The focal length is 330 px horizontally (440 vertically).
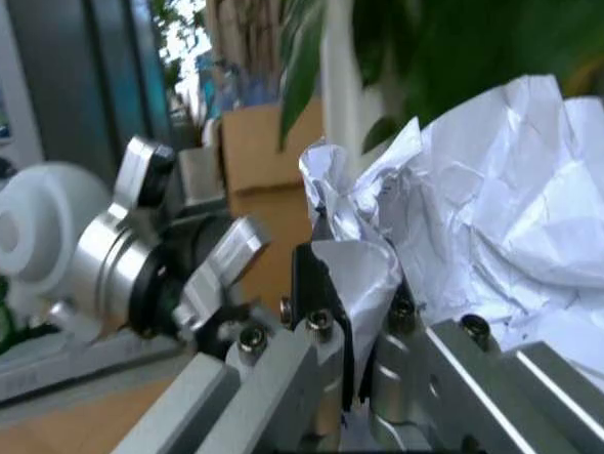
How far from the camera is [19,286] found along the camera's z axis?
0.979 feet

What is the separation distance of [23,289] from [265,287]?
0.75m

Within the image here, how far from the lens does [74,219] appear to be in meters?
0.29

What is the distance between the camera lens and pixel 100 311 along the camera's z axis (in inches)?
11.77

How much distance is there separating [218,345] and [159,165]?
13.8 cm

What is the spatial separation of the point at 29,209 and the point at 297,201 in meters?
0.76

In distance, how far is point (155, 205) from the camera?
0.32 meters

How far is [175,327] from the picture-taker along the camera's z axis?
28.7 cm

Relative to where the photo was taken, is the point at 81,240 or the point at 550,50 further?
the point at 81,240

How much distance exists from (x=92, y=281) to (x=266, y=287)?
75.8 centimetres

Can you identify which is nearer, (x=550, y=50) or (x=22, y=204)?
(x=550, y=50)

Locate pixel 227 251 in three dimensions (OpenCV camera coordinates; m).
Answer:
(-0.062, 0.016, 0.277)

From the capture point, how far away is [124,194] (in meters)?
0.30

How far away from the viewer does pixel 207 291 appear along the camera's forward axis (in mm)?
274

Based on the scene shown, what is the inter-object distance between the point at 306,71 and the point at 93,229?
238 millimetres

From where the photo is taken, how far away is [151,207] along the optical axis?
0.31 meters

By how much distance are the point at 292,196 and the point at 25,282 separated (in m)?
0.75

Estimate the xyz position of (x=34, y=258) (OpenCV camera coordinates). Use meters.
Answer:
(-0.231, 0.021, 0.280)

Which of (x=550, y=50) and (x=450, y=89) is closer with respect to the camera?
(x=550, y=50)

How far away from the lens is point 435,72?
326 millimetres

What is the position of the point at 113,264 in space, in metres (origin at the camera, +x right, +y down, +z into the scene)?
(-0.165, 0.025, 0.285)
